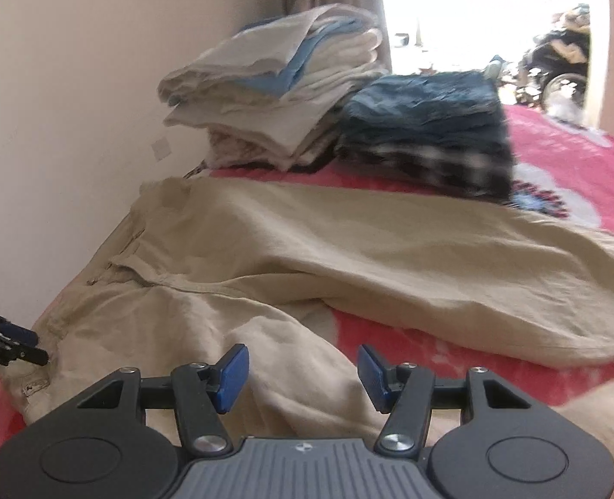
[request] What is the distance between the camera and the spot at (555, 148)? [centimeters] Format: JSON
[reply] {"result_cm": 47.9}
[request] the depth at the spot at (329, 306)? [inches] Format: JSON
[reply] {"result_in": 11.0}
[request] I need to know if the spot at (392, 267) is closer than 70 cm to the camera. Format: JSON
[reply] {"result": true}
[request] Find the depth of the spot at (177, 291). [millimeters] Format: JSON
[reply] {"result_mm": 290}
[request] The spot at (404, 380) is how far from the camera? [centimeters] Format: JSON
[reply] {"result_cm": 8.7}
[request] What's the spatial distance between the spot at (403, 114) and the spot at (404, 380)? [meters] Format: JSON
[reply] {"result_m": 0.391}
